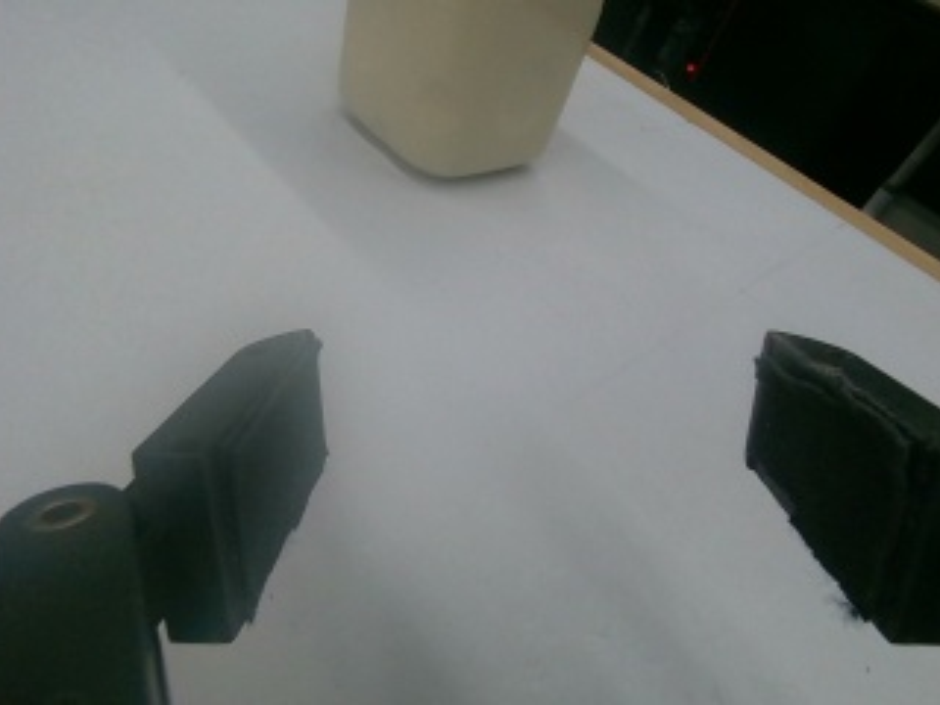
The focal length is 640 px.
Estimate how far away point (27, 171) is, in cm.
20.3
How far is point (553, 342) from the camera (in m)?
0.219
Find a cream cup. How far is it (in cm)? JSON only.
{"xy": [462, 74], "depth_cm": 23.3}
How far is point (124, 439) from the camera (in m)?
0.148
